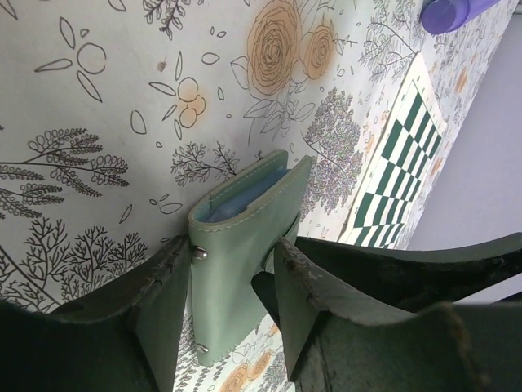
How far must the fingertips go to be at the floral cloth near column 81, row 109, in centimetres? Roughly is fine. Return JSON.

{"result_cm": 8}

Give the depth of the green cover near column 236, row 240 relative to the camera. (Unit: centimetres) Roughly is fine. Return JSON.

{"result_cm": 15}

